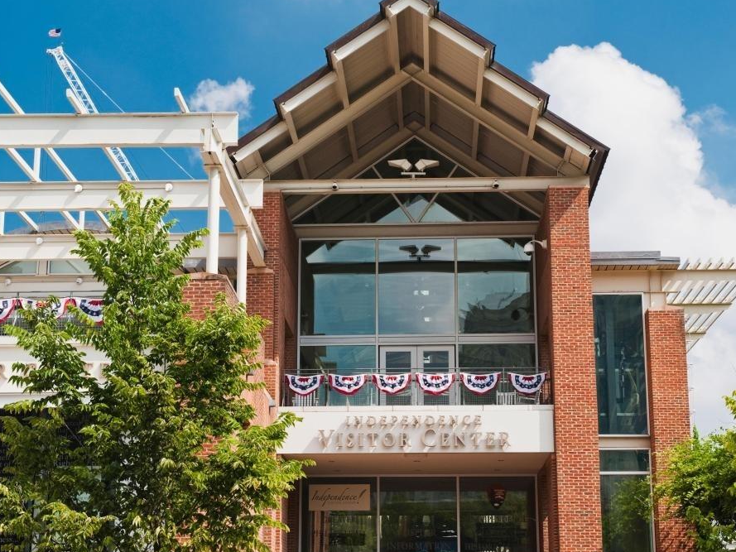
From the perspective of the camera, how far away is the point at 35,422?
46.0 ft

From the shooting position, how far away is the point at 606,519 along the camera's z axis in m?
24.0

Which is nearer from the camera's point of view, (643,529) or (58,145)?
(58,145)

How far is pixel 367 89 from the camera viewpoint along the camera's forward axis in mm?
24010

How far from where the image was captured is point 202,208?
19491 mm

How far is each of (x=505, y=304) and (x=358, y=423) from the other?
5335 millimetres

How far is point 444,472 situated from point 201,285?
379 inches

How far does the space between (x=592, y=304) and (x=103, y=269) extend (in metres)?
12.5

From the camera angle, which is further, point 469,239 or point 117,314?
point 469,239

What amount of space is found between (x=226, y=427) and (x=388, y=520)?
40.9 feet

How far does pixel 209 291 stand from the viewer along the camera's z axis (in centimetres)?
1836

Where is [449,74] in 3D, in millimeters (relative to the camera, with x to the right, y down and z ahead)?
(1709, -4211, 23651)

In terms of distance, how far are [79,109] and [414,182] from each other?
24.6 ft

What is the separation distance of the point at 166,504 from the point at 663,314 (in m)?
14.9

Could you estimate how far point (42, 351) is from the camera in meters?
14.0

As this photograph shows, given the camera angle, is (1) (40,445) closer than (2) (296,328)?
Yes

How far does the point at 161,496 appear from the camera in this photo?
13840 millimetres

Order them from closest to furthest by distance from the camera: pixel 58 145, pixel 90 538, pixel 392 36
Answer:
pixel 90 538, pixel 58 145, pixel 392 36

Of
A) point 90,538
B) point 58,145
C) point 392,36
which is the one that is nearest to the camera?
point 90,538

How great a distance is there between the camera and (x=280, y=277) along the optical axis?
23452 millimetres

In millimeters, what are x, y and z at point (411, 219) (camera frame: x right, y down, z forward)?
(1015, -1302, 26244)

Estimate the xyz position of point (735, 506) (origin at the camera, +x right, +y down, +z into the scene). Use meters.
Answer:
(6.75, 4.22, 20.87)

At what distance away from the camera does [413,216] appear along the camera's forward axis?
2626 centimetres
